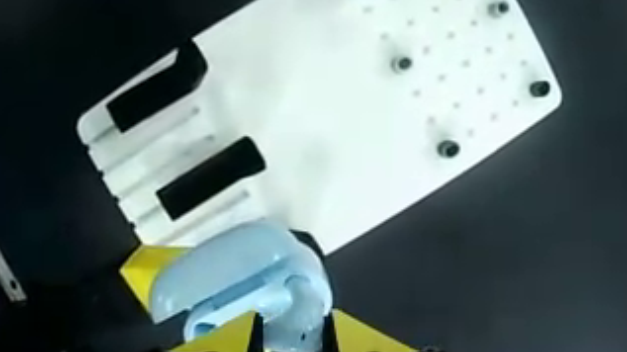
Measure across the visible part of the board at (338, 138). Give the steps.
True size ≈ 15.8 cm
Edge pixels: (256, 1), (386, 218)
Apparent size = √((386 - 256)² + (218 - 1)²) = 253 px
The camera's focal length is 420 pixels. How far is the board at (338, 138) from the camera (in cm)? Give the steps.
Distance from the camera = focal length × true size / apparent size = 420 × 15.8 / 253 = 26.2 cm
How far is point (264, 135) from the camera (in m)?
0.252
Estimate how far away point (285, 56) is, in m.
0.247
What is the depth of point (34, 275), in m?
0.261
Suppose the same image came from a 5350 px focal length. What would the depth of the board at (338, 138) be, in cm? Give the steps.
Distance from the camera = focal length × true size / apparent size = 5350 × 15.8 / 253 = 334.1 cm
